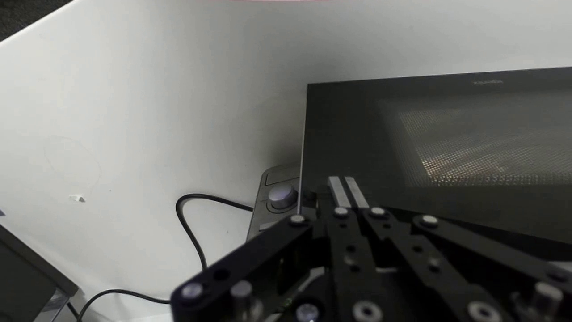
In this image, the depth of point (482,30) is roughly 31.0 cm.
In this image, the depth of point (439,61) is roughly 33.1 cm.
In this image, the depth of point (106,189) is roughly 48.5 cm.
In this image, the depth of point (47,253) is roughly 60.0 cm.
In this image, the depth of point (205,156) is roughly 43.1 cm.
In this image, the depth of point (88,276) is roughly 63.1 cm.
